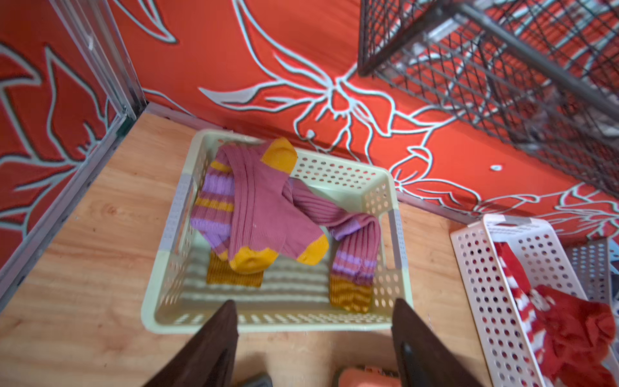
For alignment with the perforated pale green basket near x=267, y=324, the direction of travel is left.
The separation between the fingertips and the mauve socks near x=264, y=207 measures 19 centimeters.
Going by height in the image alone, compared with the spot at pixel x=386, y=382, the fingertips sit higher.
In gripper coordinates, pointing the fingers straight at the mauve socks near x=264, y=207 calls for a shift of 6 centimeters left and 6 centimeters down.
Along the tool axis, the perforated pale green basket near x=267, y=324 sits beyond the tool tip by 7 centimeters.
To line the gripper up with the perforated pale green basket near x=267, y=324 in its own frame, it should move 5 centimeters left and 13 centimeters down.
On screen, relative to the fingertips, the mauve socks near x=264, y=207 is higher.
